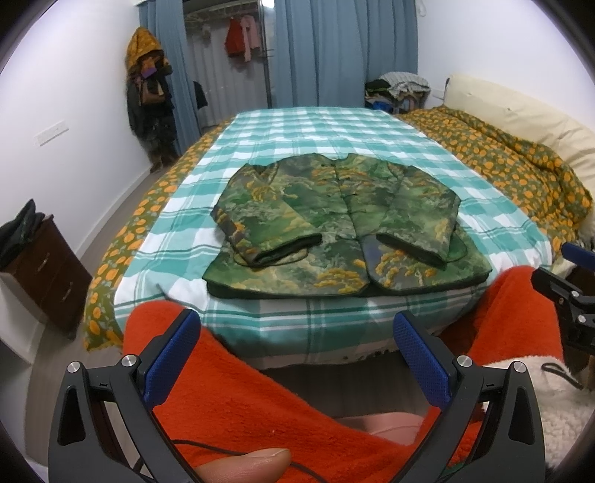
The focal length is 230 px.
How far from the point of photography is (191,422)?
16.0 cm

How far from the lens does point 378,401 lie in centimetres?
61.9

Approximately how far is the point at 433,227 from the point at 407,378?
0.581 m

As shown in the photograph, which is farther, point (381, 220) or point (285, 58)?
point (285, 58)

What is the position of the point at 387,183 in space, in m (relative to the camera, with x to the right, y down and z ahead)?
(0.273, -0.185, 0.633)

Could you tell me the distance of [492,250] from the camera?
42.9 centimetres

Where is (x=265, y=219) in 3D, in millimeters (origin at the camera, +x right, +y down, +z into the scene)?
(-63, -56, 476)

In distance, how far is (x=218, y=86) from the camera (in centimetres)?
322.8

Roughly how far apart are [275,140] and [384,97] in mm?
1939

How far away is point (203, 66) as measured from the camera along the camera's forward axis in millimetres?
2924

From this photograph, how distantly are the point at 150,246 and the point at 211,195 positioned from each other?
0.829 ft

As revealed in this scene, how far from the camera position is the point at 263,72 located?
10.124 ft

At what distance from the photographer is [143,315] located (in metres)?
0.279

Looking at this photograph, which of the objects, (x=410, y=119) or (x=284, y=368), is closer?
(x=284, y=368)

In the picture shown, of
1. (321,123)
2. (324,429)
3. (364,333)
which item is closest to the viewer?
(324,429)

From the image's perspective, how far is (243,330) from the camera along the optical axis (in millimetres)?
350

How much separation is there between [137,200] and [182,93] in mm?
1364
